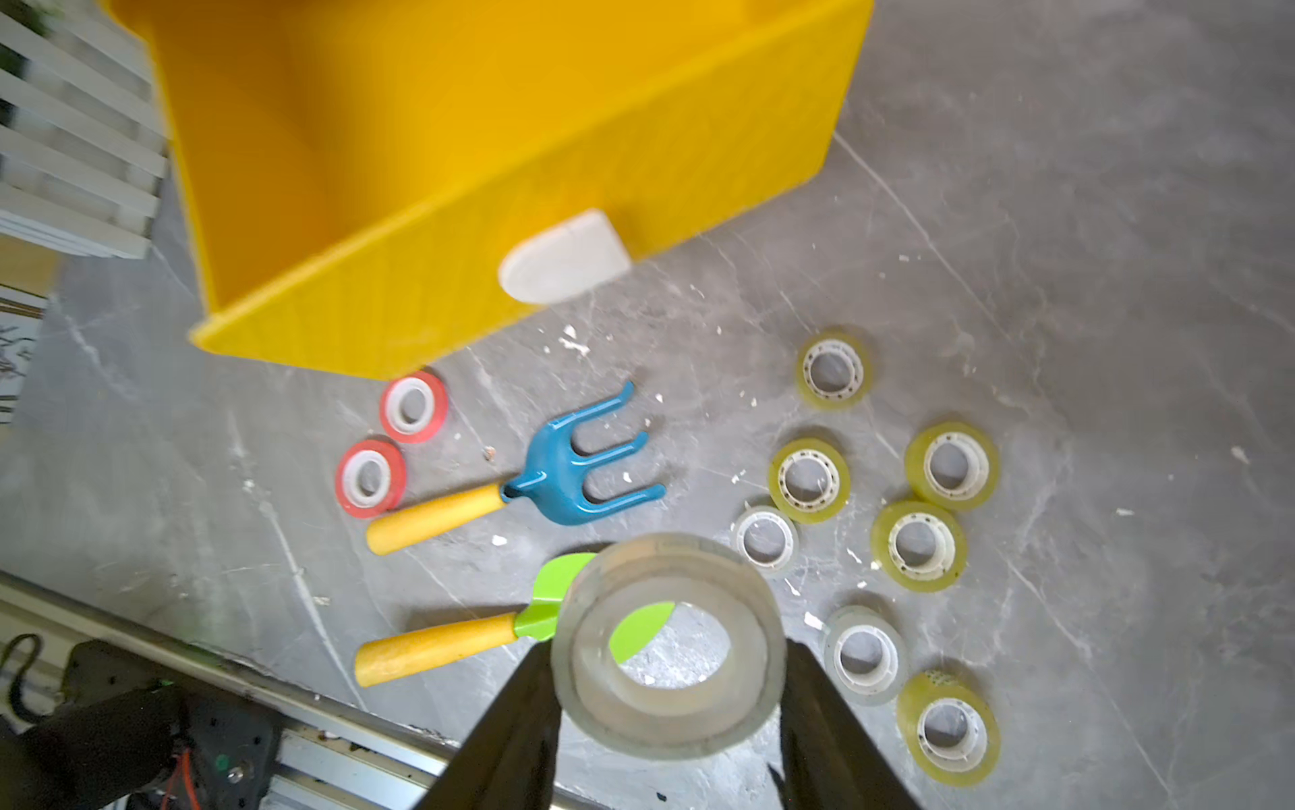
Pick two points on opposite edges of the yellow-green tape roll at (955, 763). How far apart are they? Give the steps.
True size ≈ 4.8 cm
Edge pixels: (916, 760), (979, 697)
Apparent size = √((979 - 916)² + (760 - 697)²) = 89 px
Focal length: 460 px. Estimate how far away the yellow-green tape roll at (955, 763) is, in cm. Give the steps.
Depth = focal length × true size / apparent size = 460 × 4.8 / 89 = 24.8 cm
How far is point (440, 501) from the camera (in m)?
0.318
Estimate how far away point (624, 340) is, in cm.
32.5
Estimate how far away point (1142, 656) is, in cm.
25.5
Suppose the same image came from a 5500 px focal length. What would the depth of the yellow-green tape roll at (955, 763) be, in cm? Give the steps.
Depth = focal length × true size / apparent size = 5500 × 4.8 / 89 = 296.6 cm
